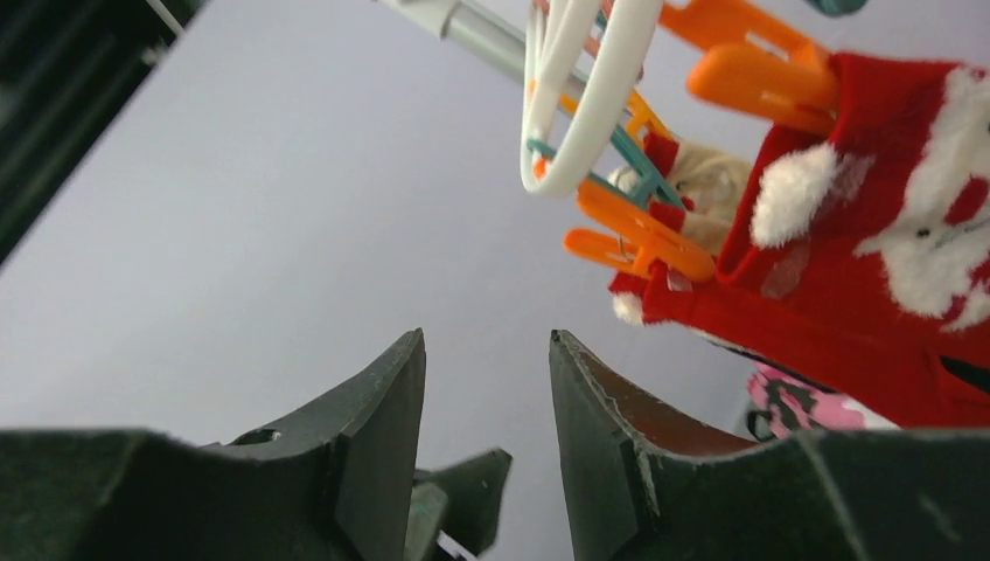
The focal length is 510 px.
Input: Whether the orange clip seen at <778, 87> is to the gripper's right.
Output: yes
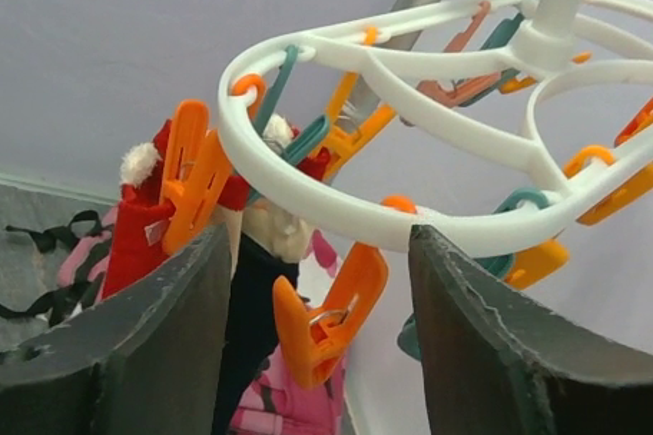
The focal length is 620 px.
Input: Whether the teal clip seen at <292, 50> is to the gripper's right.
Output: no
